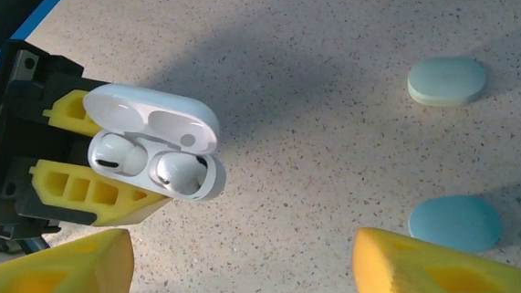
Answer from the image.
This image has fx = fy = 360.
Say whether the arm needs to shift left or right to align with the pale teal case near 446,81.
right
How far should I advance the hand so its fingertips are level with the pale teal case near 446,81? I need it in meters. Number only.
0.217
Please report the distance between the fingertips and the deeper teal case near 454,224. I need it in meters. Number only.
0.231
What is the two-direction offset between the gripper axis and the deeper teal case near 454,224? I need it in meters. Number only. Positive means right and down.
[0.156, 0.113]
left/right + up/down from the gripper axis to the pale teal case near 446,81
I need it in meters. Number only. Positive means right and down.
[0.177, 0.037]
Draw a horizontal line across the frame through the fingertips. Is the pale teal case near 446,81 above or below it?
above
